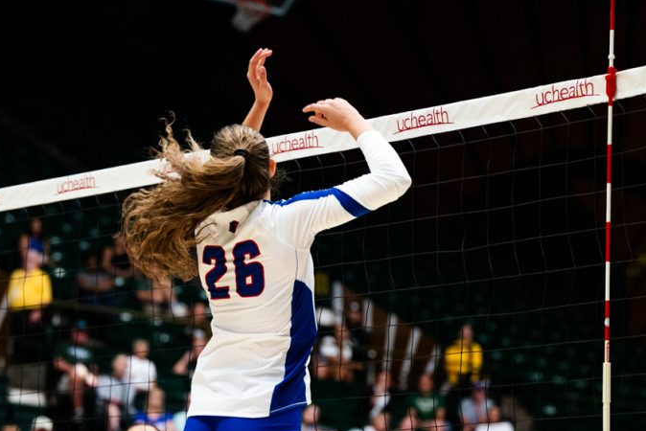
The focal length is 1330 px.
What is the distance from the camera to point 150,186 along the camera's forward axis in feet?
23.8

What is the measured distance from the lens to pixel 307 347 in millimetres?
4496

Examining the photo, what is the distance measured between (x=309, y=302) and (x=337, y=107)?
70 centimetres

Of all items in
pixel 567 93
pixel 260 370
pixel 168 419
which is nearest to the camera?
pixel 260 370

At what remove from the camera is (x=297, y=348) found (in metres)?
4.48

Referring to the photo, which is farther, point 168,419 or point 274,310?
point 168,419

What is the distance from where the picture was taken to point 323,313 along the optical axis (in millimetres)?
17993

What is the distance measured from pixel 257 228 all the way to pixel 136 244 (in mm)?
472

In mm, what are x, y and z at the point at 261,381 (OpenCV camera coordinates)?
(-204, 550, 4386)

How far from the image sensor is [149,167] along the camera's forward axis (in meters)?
6.95

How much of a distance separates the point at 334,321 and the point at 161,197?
13400 mm

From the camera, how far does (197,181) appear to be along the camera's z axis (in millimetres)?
4426

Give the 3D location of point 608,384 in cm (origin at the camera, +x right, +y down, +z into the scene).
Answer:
(113, 67, 532)

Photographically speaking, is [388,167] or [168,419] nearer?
[388,167]

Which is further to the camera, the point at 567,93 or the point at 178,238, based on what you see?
the point at 567,93

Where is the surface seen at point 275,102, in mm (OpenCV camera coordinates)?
(-823, -1967, 23001)

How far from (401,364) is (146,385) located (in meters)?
4.38

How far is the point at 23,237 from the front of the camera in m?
16.3

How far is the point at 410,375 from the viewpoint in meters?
18.1

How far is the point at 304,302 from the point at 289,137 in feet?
7.24

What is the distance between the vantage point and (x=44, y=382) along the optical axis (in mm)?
16536

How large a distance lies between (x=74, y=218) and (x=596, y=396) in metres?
8.35

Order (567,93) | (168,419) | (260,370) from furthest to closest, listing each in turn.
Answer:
1. (168,419)
2. (567,93)
3. (260,370)
